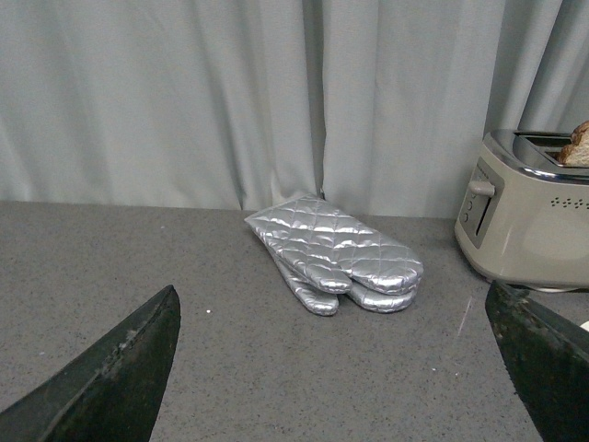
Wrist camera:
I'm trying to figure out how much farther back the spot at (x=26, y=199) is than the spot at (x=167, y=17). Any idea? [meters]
0.185 m farther.

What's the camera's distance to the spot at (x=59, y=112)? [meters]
It's 0.611 m away.

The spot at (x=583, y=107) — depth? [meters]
It's roughly 0.581 m from the lens.

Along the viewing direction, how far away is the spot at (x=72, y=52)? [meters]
The depth is 0.562 m.

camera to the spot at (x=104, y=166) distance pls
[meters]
It's 0.670 m away.

